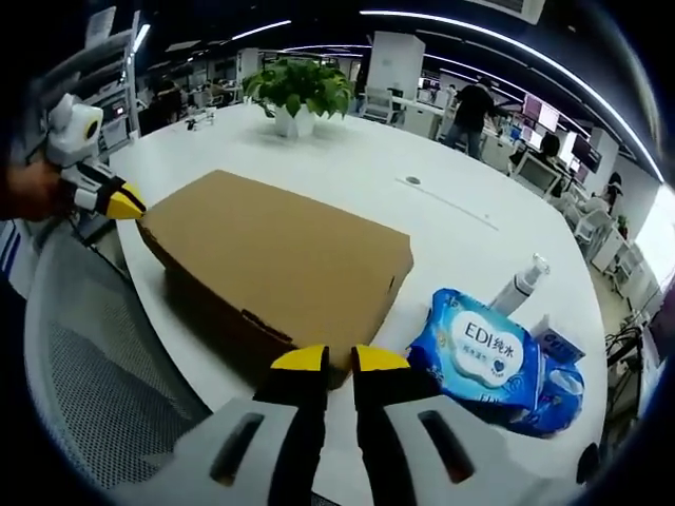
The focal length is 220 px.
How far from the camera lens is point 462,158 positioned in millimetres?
794

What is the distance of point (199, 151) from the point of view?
0.607 meters

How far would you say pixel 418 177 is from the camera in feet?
1.827

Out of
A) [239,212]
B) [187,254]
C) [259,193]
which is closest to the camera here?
[187,254]

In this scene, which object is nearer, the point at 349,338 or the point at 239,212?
the point at 349,338

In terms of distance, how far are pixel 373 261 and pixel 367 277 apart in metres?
0.019

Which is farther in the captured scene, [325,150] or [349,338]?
[325,150]

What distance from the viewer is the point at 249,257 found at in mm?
177

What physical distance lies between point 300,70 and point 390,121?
9.548 ft

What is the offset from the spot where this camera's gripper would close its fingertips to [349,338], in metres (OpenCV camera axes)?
(-0.004, 0.003, 0.008)

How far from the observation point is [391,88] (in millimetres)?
4231

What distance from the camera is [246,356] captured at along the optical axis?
7.92 inches

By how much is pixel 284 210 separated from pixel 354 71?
6.419 meters

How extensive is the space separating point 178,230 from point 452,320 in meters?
0.315

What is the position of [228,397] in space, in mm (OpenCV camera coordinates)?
(-110, 149, 165)

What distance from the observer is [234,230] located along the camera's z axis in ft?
0.655

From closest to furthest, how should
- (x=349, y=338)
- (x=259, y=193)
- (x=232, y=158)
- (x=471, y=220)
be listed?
(x=349, y=338) < (x=259, y=193) < (x=471, y=220) < (x=232, y=158)

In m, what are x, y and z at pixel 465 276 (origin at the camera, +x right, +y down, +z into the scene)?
(0.203, 0.044, 0.312)

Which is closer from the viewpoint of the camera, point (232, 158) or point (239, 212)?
point (239, 212)

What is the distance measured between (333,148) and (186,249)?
0.587 metres

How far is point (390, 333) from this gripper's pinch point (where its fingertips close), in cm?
13.0

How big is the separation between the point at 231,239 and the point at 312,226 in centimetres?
8.0

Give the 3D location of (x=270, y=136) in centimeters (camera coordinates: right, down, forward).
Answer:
(-25.0, -41.4, 71.4)

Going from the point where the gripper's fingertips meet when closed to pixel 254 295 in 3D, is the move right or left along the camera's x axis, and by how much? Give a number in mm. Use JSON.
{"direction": "left", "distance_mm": 73}

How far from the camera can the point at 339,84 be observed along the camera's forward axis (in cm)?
58.5

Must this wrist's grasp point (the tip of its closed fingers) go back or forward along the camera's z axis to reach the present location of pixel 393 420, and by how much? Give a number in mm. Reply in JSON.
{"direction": "back", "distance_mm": 78}

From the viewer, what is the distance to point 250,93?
0.574 m
